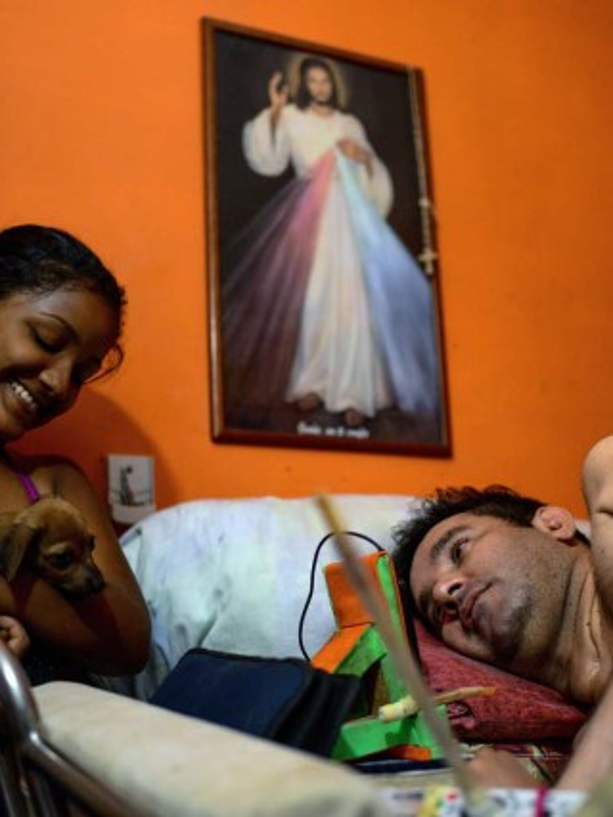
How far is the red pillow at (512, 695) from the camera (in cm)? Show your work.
Edges: (415, 631), (588, 717)
Physical size ≈ 27.8 cm
Apparent size = √((588 − 415)² + (717 − 631)²) = 193 px
Focal length ≈ 1020 px
Distance from the camera = focal length × physical size ÷ apparent size = 1020 × 27.8 ÷ 193 = 146.9 cm
